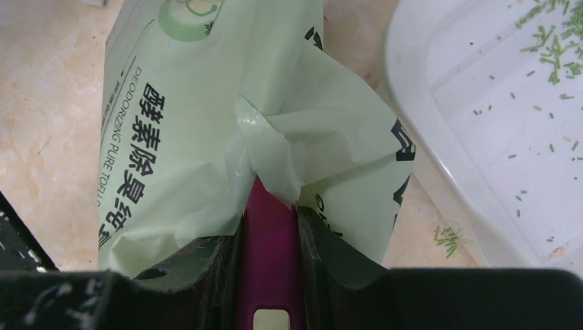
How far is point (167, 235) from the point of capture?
10.8cm

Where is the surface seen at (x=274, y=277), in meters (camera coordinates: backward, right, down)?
(-0.106, -0.006, 0.036)

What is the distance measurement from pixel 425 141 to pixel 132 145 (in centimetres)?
12.5

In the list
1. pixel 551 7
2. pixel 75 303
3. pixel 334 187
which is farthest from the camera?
pixel 551 7

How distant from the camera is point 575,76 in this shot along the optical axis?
29.8cm

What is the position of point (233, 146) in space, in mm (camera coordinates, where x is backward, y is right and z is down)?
(-100, -18, -6)

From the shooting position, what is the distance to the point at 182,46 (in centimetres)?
10.6

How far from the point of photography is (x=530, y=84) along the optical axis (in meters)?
0.297

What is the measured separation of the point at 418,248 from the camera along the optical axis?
0.310 metres

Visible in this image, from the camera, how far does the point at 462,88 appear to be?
0.295 metres

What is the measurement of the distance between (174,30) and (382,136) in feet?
0.259

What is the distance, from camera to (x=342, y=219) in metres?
0.122

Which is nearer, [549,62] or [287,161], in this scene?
[287,161]

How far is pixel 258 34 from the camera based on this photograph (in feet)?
0.310

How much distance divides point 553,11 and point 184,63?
1.115 feet

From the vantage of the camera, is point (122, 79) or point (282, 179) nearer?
point (282, 179)

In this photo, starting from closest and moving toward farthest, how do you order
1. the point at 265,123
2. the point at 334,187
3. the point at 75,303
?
the point at 75,303, the point at 265,123, the point at 334,187

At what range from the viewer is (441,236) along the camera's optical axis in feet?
1.017

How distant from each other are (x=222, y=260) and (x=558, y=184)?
1.125 ft

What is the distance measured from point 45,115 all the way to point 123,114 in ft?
0.771

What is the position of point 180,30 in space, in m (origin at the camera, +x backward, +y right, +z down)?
(-0.106, -0.036, -0.044)

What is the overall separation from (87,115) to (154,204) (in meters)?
0.230

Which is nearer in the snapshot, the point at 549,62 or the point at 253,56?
the point at 253,56
